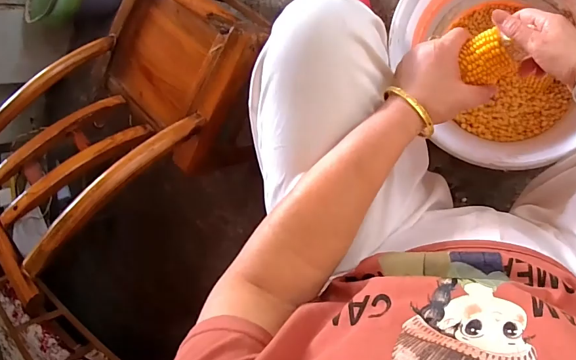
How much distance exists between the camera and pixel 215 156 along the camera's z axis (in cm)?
76.1

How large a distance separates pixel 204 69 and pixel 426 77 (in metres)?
0.434

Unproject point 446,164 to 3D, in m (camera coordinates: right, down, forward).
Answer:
(0.369, -0.039, 0.898)

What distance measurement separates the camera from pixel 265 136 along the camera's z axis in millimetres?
444

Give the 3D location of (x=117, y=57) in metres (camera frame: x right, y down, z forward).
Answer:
(-0.384, -0.258, 0.788)

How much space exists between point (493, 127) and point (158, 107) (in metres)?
0.625

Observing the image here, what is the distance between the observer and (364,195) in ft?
1.200

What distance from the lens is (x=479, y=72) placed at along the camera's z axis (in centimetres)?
36.2

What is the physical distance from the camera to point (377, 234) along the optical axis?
415 millimetres

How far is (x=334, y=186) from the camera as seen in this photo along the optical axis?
355mm

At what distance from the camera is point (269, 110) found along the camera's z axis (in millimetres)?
425

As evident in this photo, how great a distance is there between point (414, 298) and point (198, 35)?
586 mm

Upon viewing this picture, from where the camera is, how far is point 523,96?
61.2cm

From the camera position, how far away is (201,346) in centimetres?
27.8

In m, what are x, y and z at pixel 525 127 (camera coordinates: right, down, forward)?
(0.398, -0.101, 0.604)
